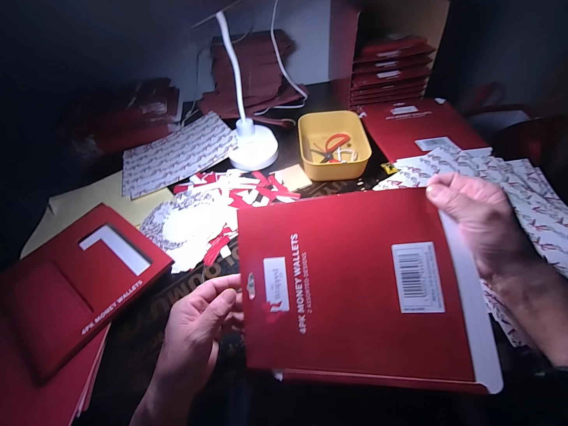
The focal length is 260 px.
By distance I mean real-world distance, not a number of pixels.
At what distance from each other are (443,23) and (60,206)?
941mm

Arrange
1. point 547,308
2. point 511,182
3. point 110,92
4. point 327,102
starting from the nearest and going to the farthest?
point 547,308, point 511,182, point 110,92, point 327,102

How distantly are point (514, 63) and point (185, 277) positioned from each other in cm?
132.1

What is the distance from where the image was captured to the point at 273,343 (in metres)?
0.302

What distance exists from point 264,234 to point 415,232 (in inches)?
6.78

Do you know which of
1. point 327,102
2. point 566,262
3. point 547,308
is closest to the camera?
point 547,308

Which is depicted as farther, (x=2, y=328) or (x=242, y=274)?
(x=2, y=328)

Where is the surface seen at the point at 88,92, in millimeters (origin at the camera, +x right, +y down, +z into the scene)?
(-531, -327, 699)

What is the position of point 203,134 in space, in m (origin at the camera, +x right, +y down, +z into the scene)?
(-0.207, -0.203, 0.665)

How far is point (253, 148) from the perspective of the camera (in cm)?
60.6

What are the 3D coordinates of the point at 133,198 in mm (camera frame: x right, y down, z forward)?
(-330, -33, 561)

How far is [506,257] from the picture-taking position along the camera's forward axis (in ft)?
0.775

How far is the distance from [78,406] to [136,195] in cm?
37.8

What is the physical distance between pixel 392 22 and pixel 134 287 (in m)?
0.864

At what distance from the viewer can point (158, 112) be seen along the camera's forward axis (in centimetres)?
68.0

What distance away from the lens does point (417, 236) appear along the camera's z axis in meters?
0.279

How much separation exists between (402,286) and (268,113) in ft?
2.136

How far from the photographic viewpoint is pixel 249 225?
1.068 ft

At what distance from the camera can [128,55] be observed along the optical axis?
800mm

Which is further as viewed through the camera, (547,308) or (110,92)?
(110,92)

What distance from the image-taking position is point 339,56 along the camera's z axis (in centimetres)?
77.8

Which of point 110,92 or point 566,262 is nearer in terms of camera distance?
point 566,262

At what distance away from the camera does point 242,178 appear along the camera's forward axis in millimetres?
575
